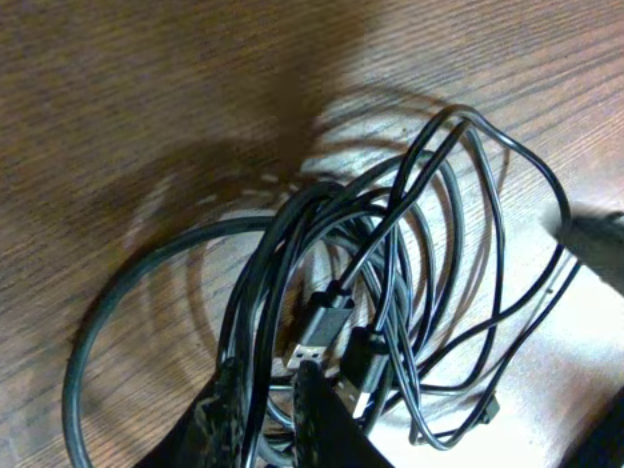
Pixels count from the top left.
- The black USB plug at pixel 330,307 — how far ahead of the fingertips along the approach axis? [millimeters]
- Close to 39 mm.
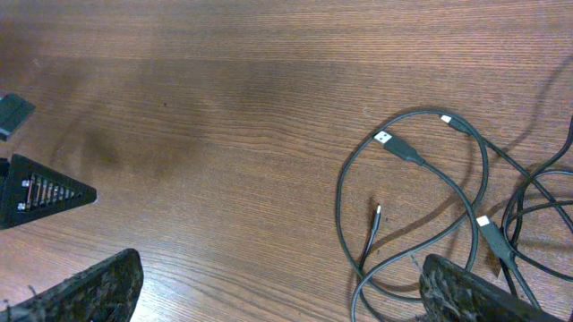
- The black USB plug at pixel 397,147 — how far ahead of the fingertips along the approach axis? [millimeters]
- Close to 179 mm.
